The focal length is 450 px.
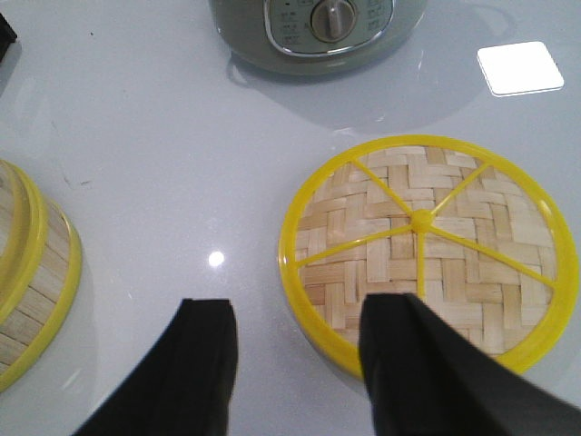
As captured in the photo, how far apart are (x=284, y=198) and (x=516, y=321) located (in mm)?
208

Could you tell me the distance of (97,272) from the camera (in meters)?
0.39

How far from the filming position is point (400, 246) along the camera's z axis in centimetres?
32.3

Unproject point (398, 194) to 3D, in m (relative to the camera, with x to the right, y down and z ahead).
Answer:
(0.087, -0.010, 0.352)

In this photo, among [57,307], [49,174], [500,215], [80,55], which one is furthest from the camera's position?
[80,55]

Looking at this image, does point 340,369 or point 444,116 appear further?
point 444,116

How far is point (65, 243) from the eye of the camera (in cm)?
38.2

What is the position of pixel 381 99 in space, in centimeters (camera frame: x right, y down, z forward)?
(9.8, -11.3, 46.6)

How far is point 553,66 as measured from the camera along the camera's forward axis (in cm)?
45.9

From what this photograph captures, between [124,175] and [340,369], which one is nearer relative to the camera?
[340,369]

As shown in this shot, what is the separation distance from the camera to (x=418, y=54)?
0.50 meters

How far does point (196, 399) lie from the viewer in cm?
7.4

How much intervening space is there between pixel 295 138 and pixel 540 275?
247 millimetres

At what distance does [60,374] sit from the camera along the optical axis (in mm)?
344

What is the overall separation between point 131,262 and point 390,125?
277 millimetres

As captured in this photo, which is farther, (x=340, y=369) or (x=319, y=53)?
(x=319, y=53)

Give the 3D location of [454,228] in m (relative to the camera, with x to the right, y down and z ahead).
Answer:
(0.121, 0.015, 0.327)

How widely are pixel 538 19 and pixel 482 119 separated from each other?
17.1 centimetres

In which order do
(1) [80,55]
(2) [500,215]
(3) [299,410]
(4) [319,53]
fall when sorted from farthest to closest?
(1) [80,55] → (4) [319,53] → (2) [500,215] → (3) [299,410]

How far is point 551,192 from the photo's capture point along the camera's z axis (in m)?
0.38

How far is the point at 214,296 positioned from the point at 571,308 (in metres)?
0.26

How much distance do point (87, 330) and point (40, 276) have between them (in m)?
0.06

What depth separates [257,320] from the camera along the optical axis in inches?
13.70
